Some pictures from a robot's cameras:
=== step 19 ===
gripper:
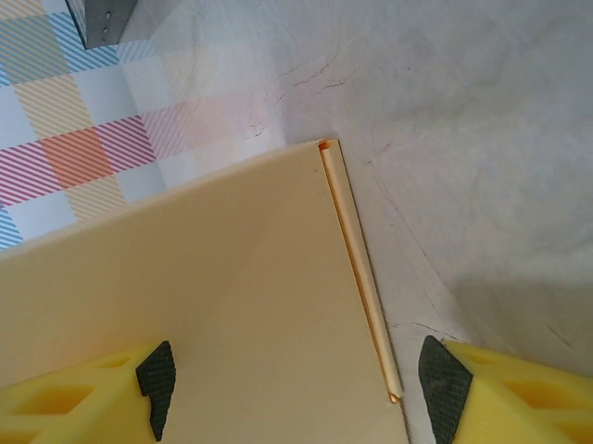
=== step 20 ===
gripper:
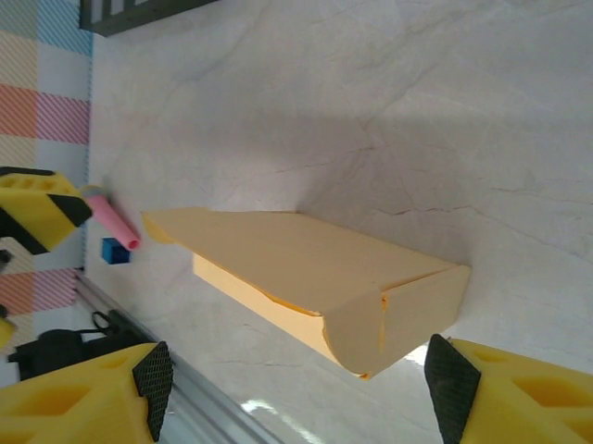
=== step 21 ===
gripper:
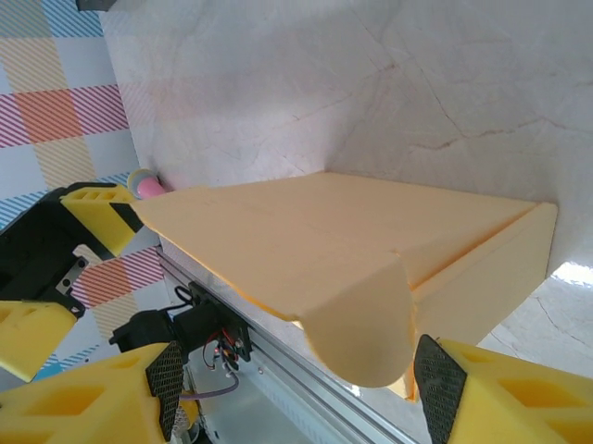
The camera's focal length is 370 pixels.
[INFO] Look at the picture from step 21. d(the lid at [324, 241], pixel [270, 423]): 524 mm
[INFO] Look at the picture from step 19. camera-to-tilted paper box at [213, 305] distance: 106 mm
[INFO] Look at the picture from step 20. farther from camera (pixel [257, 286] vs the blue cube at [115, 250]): The blue cube at [115, 250]
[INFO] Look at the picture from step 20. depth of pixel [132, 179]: 563 mm
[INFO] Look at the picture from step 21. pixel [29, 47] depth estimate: 635 mm
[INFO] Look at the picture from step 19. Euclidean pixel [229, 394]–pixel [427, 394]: 58 mm
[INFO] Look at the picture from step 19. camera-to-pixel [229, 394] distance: 111 mm
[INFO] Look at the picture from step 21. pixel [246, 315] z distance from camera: 505 mm
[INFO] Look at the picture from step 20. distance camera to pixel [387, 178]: 263 mm
